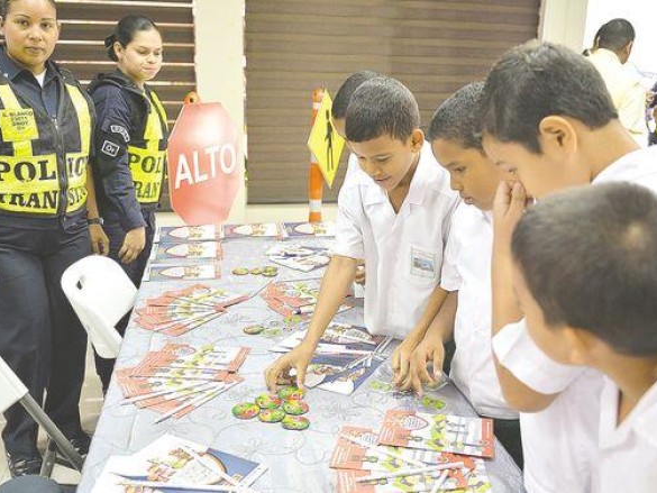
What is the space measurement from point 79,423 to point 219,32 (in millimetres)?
2962

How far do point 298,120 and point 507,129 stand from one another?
3947mm

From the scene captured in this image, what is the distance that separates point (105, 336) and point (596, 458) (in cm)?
150

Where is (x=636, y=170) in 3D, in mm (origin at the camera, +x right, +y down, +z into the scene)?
(445, -110, 911)

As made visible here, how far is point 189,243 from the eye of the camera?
9.02ft

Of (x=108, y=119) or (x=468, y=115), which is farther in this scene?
(x=108, y=119)

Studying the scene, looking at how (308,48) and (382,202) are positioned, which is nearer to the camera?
(382,202)

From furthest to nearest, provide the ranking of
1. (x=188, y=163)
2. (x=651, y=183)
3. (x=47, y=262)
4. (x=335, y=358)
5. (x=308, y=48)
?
1. (x=308, y=48)
2. (x=188, y=163)
3. (x=47, y=262)
4. (x=335, y=358)
5. (x=651, y=183)

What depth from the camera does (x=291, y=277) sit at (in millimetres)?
2292

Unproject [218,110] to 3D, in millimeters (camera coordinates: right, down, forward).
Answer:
(-489, -604, 2829)

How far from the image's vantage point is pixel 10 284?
2128 mm

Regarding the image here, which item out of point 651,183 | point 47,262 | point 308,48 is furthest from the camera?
point 308,48

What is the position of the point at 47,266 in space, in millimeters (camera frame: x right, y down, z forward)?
(-995, 72, 2267)

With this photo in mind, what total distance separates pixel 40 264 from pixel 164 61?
9.04 ft

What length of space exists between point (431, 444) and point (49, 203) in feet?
5.18

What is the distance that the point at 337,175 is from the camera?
4999 millimetres

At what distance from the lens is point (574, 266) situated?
2.25ft

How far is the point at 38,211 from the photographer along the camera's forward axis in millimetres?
2156

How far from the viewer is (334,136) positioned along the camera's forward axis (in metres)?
2.89

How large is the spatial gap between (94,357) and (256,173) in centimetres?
232

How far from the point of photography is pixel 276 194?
498 centimetres

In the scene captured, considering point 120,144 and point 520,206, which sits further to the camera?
point 120,144

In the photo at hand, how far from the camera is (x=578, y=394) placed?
37.1 inches
